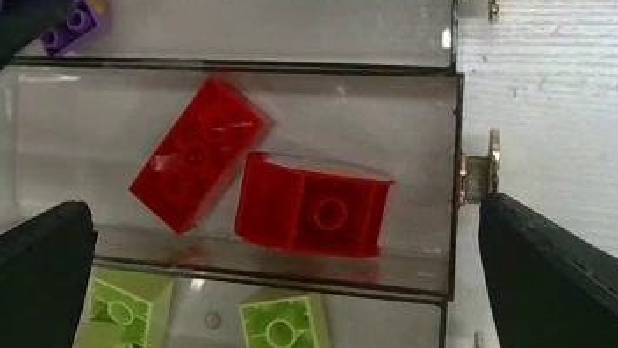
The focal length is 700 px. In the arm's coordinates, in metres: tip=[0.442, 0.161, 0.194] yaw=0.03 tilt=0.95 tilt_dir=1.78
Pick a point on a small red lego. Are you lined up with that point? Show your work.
Small red lego: pixel (299, 204)
Where the gripper would land if lowered vertically: (381, 188)
Gap right in the picture ≈ -0.028 m
Gap up in the picture ≈ -0.005 m
Picture right, in the arm's axes = (cos(yaw), sin(yaw)) = (cos(0.03), sin(0.03)) = (1.000, 0.030)
Picture up, in the arm's axes = (-sin(yaw), cos(yaw)) = (-0.030, 1.000)
Move = gap right × picture right + gap up × picture up = -0.028 × (1.000, 0.030) + (-0.005) × (-0.030, 1.000) = (-0.028, -0.006) m
Target = tip + move = (0.442, 0.161) + (-0.028, -0.006) = (0.414, 0.155) m
Length of the move = √((-0.028)² + (-0.006)²) = 0.029 m
Lined up (within 0.02 m)? 0.029 ≥ 0.02, so no
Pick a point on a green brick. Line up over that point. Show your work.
Green brick: pixel (283, 324)
Where the gripper would land if lowered vertically: (381, 188)
Gap right in the picture ≈ -0.046 m
Gap up in the picture ≈ -0.059 m
Picture right, in the arm's axes = (cos(yaw), sin(yaw)) = (cos(0.03), sin(0.03)) = (1.000, 0.030)
Picture up, in the arm's axes = (-sin(yaw), cos(yaw)) = (-0.030, 1.000)
Move = gap right × picture right + gap up × picture up = -0.046 × (1.000, 0.030) + (-0.059) × (-0.030, 1.000) = (-0.044, -0.060) m
Target = tip + move = (0.442, 0.161) + (-0.044, -0.060) = (0.398, 0.101) m
Length of the move = √((-0.044)² + (-0.060)²) = 0.074 m
Already lined up (within 0.02 m)? 0.074 ≥ 0.02, so no
